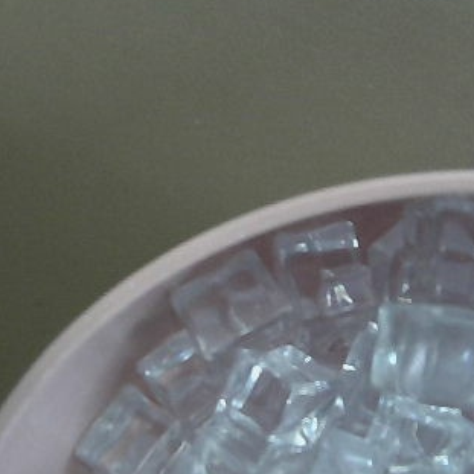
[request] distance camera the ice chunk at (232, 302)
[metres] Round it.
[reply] The ice chunk at (232, 302) sits about 0.17 metres away.
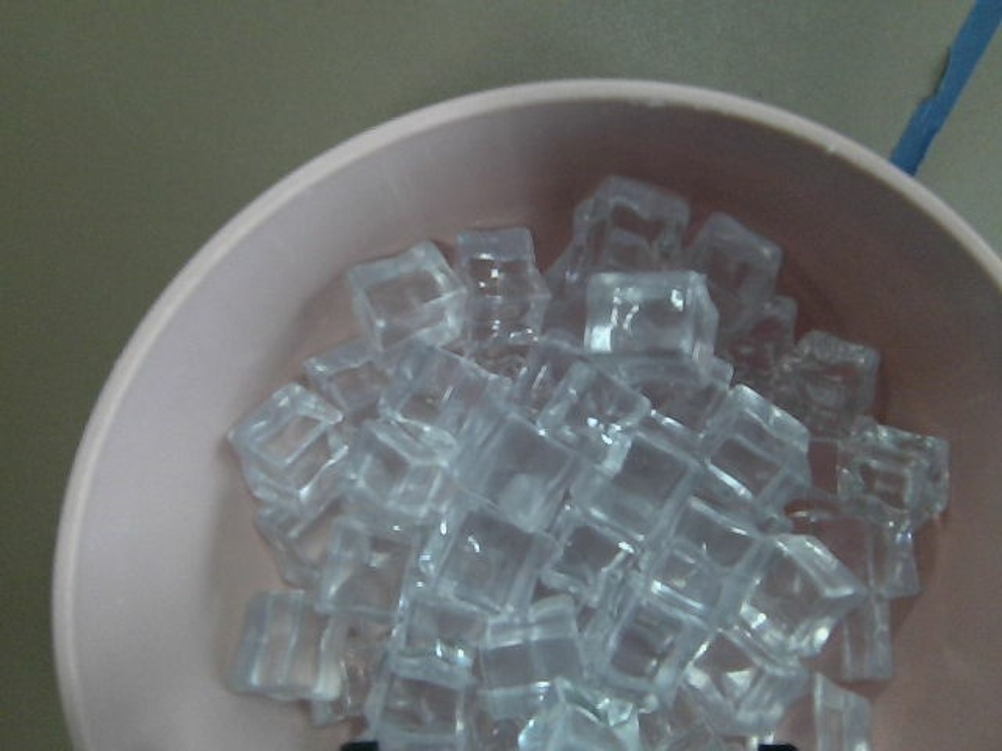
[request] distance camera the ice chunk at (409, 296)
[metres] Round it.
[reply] The ice chunk at (409, 296) sits about 0.18 metres away.
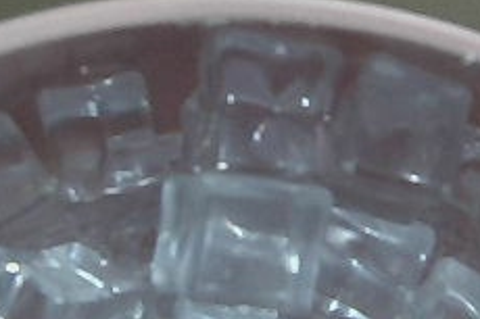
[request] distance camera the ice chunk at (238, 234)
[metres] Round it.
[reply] The ice chunk at (238, 234) sits about 0.16 metres away.
